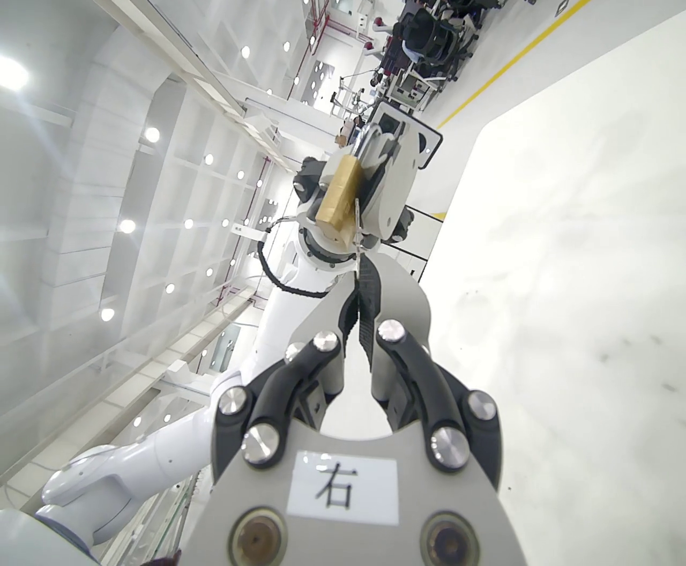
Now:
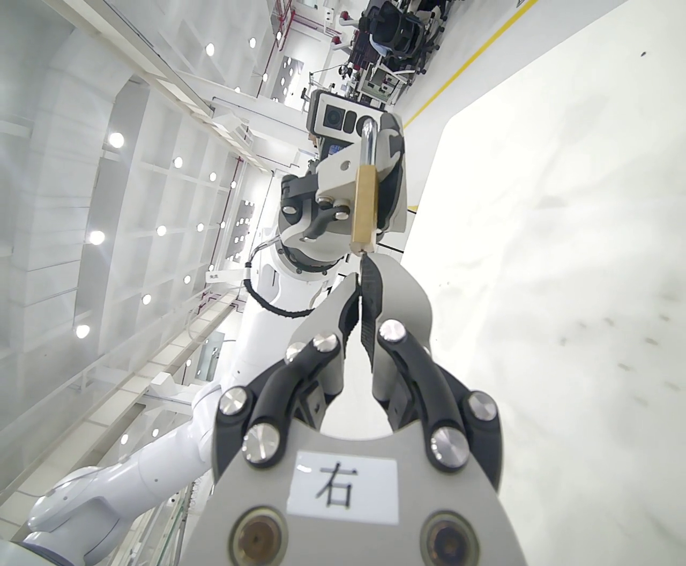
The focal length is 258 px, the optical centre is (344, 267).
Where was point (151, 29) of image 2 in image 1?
[191, 29]
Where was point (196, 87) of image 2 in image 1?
[231, 87]
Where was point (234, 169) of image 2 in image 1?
[261, 168]
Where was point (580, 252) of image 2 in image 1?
[617, 269]
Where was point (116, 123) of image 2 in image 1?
[153, 118]
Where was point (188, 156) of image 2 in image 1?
[218, 154]
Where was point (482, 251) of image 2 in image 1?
[513, 262]
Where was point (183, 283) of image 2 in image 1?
[205, 276]
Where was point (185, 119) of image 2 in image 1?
[218, 118]
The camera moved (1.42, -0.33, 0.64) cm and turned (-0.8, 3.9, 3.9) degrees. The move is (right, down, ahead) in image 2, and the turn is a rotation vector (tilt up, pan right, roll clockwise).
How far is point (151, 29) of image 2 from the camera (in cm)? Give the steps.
In image 1: (191, 29)
Lens distortion: too large to triangulate
Depth ≈ 274.7 cm
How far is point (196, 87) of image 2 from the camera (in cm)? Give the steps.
In image 1: (231, 87)
Lens distortion: too large to triangulate
Depth ≈ 377.4 cm
